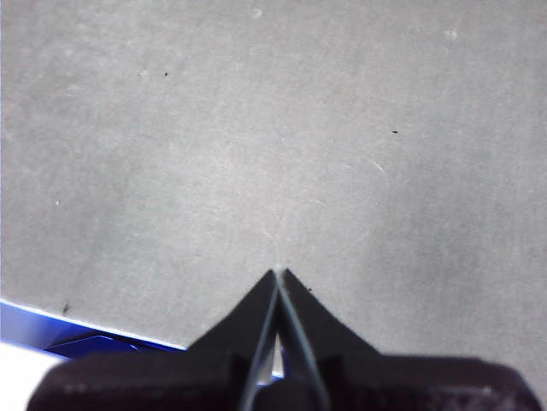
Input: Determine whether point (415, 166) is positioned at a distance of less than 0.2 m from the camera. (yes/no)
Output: No.
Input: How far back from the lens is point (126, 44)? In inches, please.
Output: 16 in.
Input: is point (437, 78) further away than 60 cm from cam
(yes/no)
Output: No.
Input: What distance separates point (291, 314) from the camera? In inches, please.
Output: 4 in.
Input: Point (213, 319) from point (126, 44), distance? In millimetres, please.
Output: 305 mm.
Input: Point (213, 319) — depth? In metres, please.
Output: 0.33 m.
